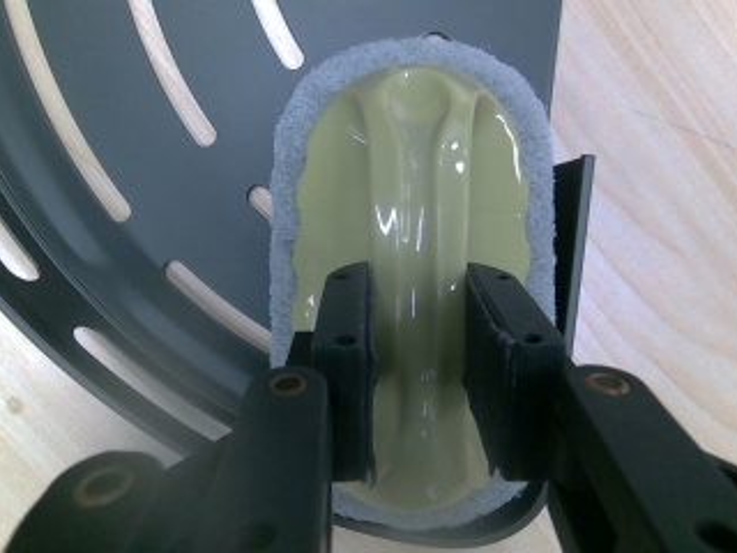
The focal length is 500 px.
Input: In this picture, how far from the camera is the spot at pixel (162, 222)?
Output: 0.178 m.
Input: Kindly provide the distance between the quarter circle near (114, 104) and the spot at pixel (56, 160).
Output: 0.028 m.
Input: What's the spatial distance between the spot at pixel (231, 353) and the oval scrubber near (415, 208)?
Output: 0.115 m.
